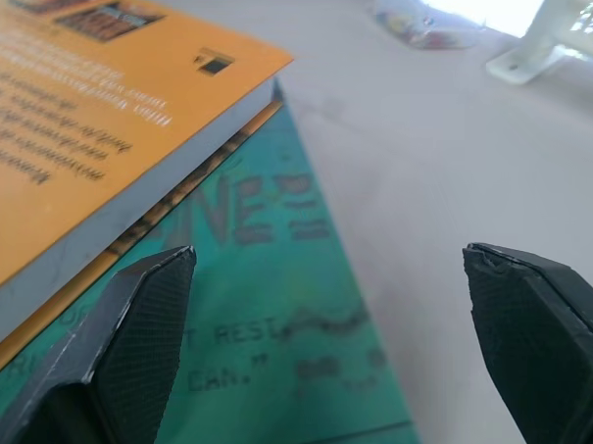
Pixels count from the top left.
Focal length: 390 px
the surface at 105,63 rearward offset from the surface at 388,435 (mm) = 59
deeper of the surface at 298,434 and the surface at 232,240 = surface at 232,240
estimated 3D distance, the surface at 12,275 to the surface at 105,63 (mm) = 110
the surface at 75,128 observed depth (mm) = 129
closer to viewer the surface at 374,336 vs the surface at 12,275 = surface at 12,275
